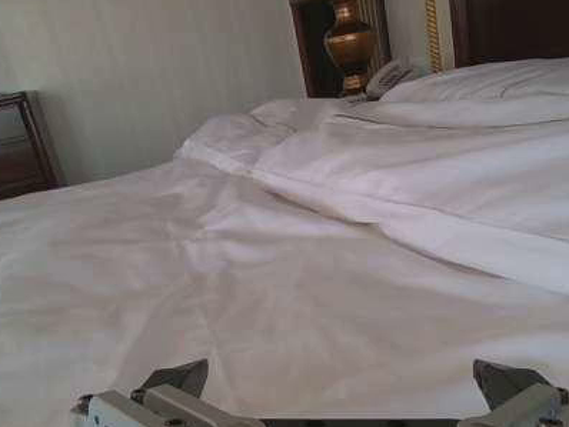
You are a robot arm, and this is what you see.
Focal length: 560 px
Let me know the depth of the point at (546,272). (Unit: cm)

42.1 cm

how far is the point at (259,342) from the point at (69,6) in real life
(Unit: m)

3.130 m

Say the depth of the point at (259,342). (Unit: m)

0.471 m

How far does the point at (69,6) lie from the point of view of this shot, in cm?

312.1 cm

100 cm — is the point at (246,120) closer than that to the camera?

no

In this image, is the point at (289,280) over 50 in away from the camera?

no

